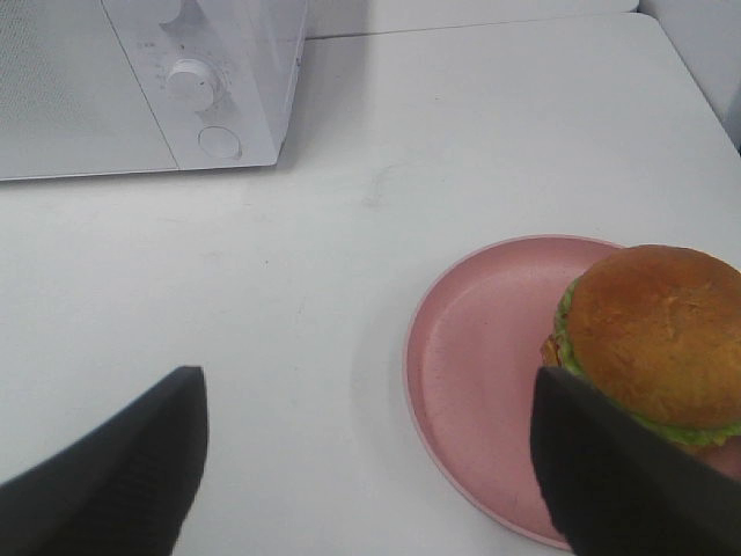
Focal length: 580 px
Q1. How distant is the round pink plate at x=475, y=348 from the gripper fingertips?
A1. 28.5 centimeters

